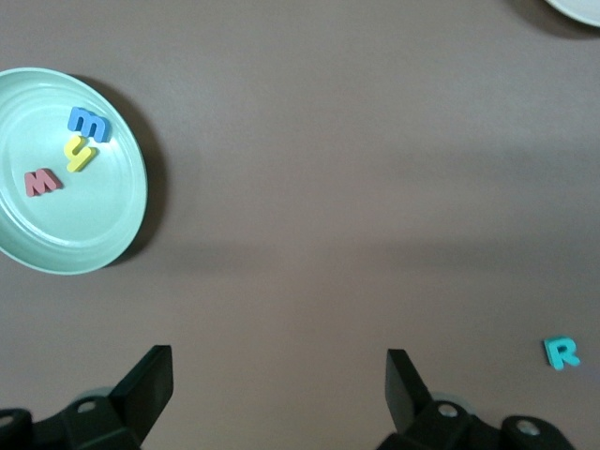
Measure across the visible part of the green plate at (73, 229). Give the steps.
Actual size ≈ 19.2 cm
Opposite edges: (73, 78), (73, 274)
Size in the image = 274 - 78 = 196 px
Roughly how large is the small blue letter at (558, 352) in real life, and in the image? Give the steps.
Actual size ≈ 2.8 cm
Opposite edges: (548, 355), (576, 348)
Size in the image = √((576 - 548)² + (355 - 348)²) = 29 px
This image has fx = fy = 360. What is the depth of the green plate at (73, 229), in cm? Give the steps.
Distance = focal length · actual size / size in the image = 360 · 19.2 / 196 = 35.3 cm
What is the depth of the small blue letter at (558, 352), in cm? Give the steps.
Distance = focal length · actual size / size in the image = 360 · 2.8 / 29 = 34.8 cm
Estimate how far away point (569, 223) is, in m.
0.35
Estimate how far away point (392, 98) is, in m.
0.33
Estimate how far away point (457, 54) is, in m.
0.32
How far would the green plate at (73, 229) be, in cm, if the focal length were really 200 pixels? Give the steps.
Distance = focal length · actual size / size in the image = 200 · 19.2 / 196 = 19.6 cm
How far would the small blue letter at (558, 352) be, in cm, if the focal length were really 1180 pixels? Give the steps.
Distance = focal length · actual size / size in the image = 1180 · 2.8 / 29 = 113.9 cm
